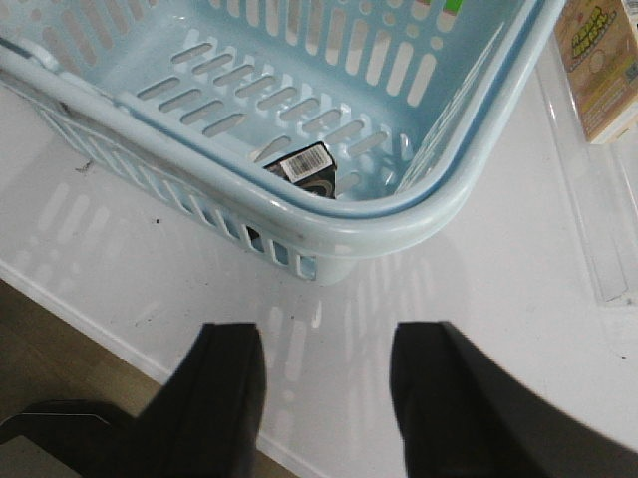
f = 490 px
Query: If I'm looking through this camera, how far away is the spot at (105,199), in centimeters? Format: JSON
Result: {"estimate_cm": 38.1}
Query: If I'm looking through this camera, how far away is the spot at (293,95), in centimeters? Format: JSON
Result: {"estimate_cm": 42.5}
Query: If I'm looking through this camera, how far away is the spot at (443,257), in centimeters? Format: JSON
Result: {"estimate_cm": 38.0}
